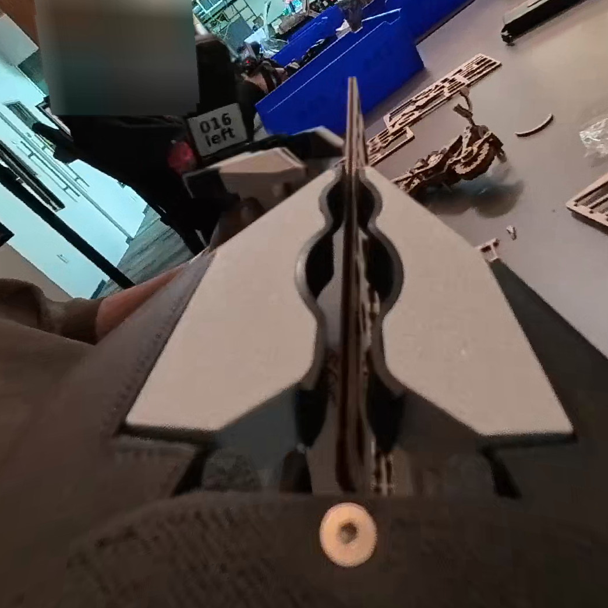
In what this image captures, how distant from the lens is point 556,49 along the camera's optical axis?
17.90 inches

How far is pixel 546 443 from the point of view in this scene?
65 millimetres

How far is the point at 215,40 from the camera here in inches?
12.02

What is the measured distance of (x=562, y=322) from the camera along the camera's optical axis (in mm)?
79

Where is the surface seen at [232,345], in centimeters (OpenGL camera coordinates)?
(-1.1, -0.6, -8.0)

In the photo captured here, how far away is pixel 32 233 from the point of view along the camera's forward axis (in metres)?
4.342

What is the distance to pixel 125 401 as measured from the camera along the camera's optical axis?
7.5 centimetres

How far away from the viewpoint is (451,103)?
541 millimetres

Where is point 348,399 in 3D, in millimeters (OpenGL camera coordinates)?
(12, -22, -122)

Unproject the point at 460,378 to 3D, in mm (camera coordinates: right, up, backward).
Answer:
(24, -11, -72)

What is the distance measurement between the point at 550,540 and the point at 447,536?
0.43 inches

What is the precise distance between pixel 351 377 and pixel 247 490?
0.204ft

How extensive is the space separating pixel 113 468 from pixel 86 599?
0.016 metres

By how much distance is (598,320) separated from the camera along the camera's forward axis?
0.230 metres

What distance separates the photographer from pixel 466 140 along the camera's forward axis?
1.185ft
